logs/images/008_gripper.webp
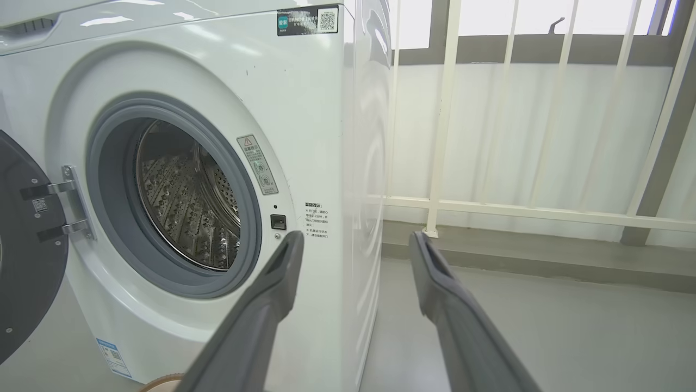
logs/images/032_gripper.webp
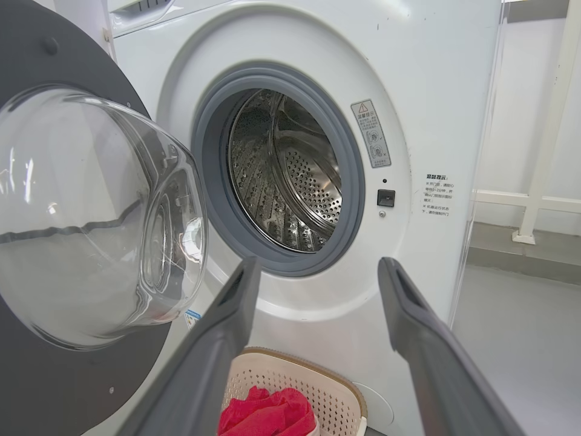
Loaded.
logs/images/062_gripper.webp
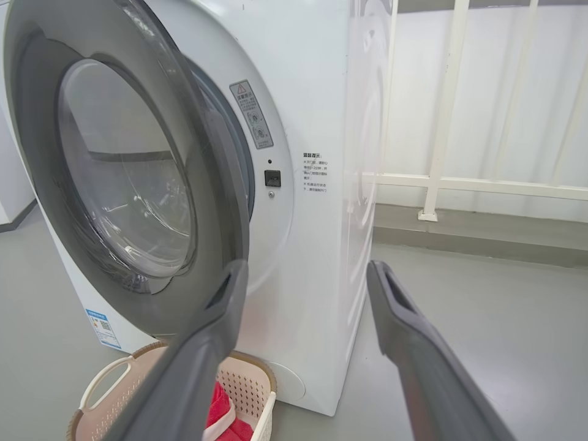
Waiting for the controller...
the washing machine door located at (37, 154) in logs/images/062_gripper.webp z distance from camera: 0.468 m
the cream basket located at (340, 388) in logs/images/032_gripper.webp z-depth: 0.487 m
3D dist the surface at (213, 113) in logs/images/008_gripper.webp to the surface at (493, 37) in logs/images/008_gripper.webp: 1.093 m
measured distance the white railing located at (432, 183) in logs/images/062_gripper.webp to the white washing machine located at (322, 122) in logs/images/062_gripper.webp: 0.920 m
